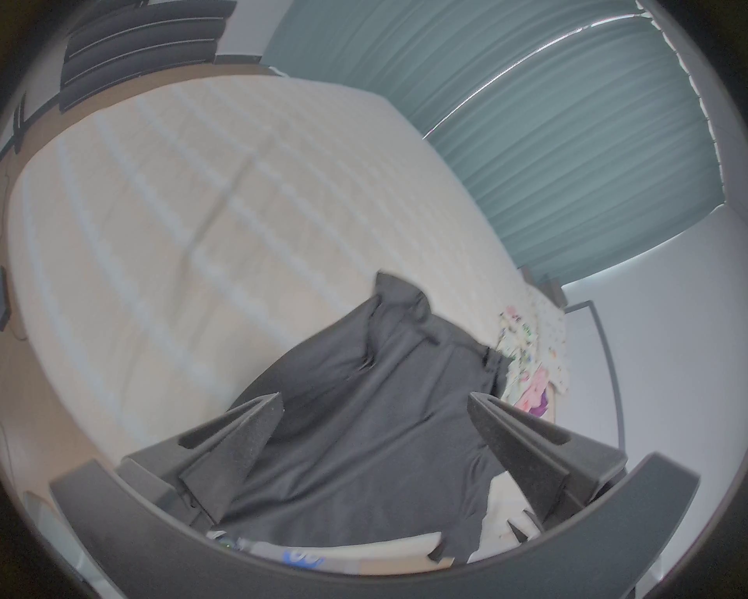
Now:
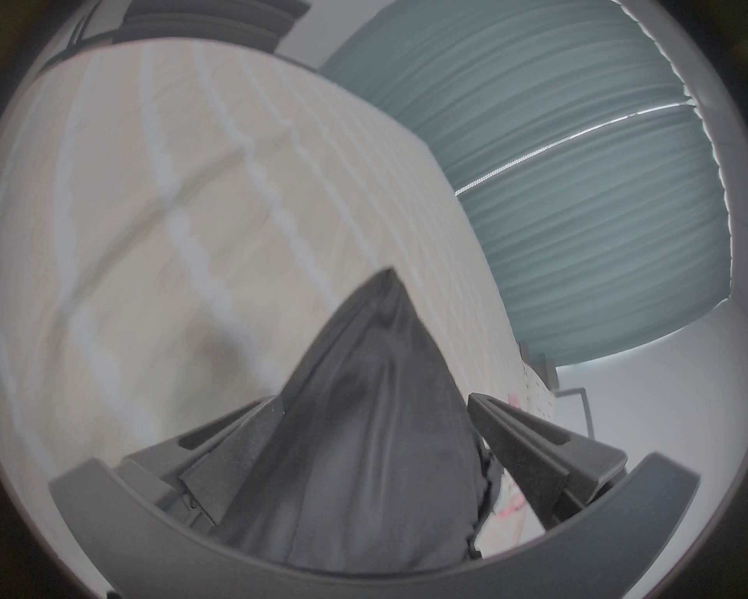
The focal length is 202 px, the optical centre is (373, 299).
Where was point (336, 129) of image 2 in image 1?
[299, 118]
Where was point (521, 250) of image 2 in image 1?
[502, 176]
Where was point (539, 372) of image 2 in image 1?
[544, 291]
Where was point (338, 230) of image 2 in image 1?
[319, 186]
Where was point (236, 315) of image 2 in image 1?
[275, 235]
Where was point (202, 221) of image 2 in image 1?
[244, 196]
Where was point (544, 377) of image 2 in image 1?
[550, 296]
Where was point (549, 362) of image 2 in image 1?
[554, 282]
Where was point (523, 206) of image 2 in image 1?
[494, 134]
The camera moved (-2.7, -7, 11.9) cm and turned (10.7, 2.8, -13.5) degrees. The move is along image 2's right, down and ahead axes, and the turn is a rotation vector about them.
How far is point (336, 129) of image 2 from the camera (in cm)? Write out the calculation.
In image 1: (299, 118)
Lens distortion: too large to triangulate
Depth ~ 26.8 cm
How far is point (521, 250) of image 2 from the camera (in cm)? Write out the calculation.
In image 1: (502, 176)
Lens distortion: too large to triangulate
Depth ~ 118.4 cm
